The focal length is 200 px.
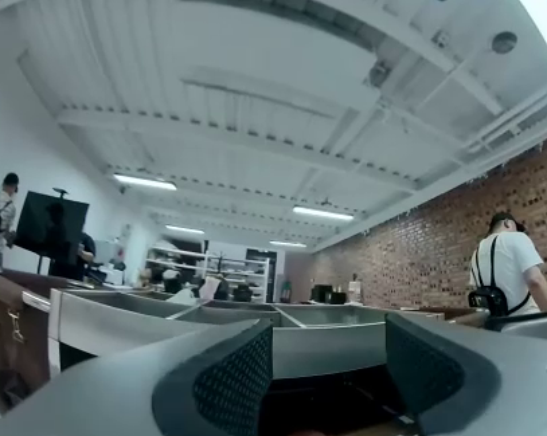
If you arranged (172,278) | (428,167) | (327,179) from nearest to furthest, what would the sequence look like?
(428,167) → (327,179) → (172,278)

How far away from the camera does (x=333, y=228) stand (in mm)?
4881

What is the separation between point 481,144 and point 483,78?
30.11 inches

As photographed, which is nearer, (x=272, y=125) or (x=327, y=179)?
(x=272, y=125)

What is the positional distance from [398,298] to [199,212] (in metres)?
4.603

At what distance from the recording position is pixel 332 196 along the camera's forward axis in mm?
3976

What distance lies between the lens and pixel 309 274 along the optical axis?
18.102 ft

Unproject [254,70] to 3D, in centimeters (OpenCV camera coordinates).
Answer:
(-19.9, -111.4, 138.8)

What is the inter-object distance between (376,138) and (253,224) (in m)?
3.487

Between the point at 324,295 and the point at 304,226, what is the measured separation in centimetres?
194.2

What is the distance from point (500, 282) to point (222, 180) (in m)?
4.202

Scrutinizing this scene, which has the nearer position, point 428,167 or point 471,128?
point 471,128

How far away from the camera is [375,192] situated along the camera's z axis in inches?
138.41

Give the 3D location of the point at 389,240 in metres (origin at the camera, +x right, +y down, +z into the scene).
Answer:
(2.187, 0.454, 3.435)

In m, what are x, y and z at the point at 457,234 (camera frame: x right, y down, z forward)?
(2.419, 0.227, 1.976)

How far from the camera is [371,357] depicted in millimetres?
291

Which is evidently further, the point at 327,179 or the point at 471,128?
the point at 327,179

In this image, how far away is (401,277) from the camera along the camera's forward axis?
294.0 centimetres

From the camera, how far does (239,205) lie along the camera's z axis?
482.2 centimetres

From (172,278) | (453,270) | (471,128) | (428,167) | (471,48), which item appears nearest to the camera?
(471,48)

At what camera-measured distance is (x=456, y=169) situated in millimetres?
2091

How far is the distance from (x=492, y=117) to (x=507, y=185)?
0.839m

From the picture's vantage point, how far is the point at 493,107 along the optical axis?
3.486ft
